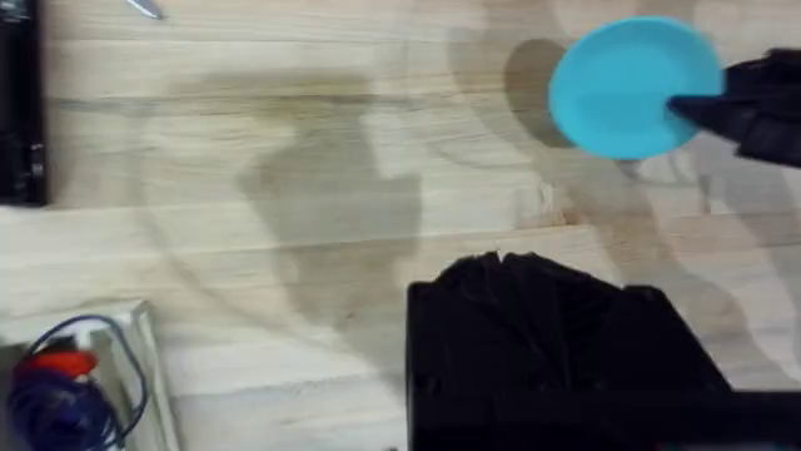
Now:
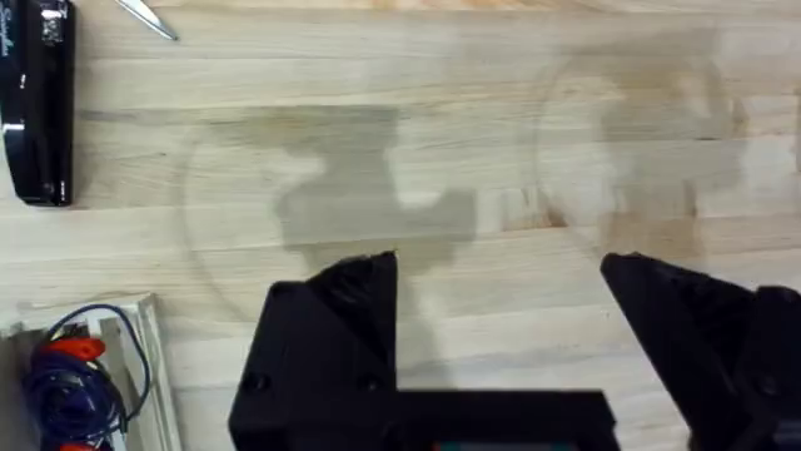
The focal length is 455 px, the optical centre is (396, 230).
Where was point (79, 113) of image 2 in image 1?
[53, 102]
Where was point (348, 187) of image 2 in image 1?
[355, 184]
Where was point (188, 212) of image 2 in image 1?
[181, 212]
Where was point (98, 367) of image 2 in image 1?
[89, 381]
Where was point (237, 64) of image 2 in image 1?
[232, 48]
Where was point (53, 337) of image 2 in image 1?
[36, 351]
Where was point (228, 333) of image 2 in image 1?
[229, 339]
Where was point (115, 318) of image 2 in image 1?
[106, 329]
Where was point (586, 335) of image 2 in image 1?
hidden
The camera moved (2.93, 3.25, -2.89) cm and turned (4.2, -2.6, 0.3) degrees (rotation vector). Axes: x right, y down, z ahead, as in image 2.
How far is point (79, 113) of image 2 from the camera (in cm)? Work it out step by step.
In image 1: (53, 102)
Lens distortion: small
With the camera's turn undone = (53, 102) rotated by (-4.2, 2.6, -0.3) degrees = (89, 142)
Disparity in y = 142 - 113 = 29 px
Pixels from centre = 142 - 230 = -88 px
Depth = (focal length * move down - pixels from centre * move ahead) / disparity = (455 * 3.25 - (-88) * (-2.89)) / 29 = (1478.75 - 254.32) / 29 = 1224.43 / 29 = 42.2 cm
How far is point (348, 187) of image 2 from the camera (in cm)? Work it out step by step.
In image 1: (355, 184)
Lens distortion: small
With the camera's turn undone = (355, 184) rotated by (-4.2, 2.6, -0.3) degrees = (376, 218)
Disparity in y = 218 - 187 = 31 px
Pixels from centre = 218 - 230 = -12 px
Depth = (focal length * move down - pixels from centre * move ahead) / disparity = (455 * 3.25 - (-12) * (-2.89)) / 31 = (1478.75 - 34.68) / 31 = 1444.07 / 31 = 46.6 cm
